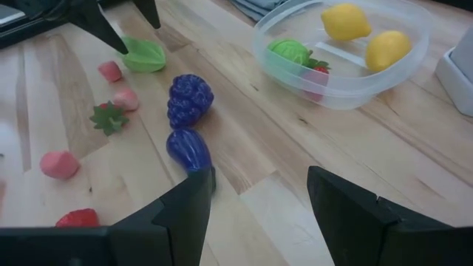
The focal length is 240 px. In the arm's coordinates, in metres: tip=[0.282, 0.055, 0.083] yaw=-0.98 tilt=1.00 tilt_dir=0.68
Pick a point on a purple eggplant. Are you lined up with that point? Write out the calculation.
Purple eggplant: at (186, 150)
Going straight down, the gripper lands at: (268, 235)
Gap right in the image ≈ -0.069 m
Gap up in the image ≈ 0.071 m
Image right, in the arm's axes = (cos(yaw), sin(yaw)) = (cos(-0.98), sin(-0.98)) = (0.557, -0.830)
Image up, in the arm's axes = (-sin(yaw), cos(yaw)) = (0.830, 0.557)
Move = gap right · image right + gap up · image up = -0.069 · (0.557, -0.830) + 0.071 · (0.830, 0.557) = (0.020, 0.097) m
Target = tip + move = (0.282, 0.055) + (0.020, 0.097) = (0.302, 0.152) m
Distance to move = √(0.020² + 0.097²) = 0.099 m
Lined up (within 0.02 m)? 0.099 ≥ 0.02, so no
